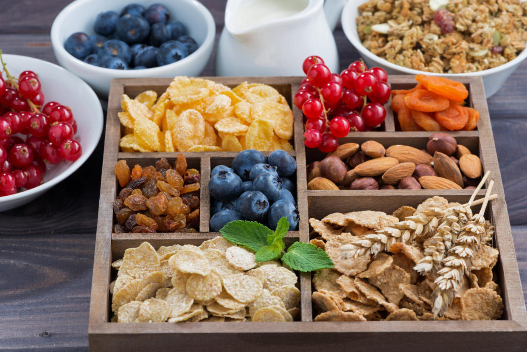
Q1. How wide does the red currant bunch at (340, 102) measure in cm?
A1. 5.2

Q2. Whats the length of the dried apricot at (426, 101)
[cm]
A2. 2.7

Q3. How far back from the lens is the mint sprig in cm?
A3. 42.7

Q4. Please, the length of the mint sprig in cm?
A4. 6.0

Q5. Okay, and how long is the almond at (376, 166) in cm?
A5. 2.5

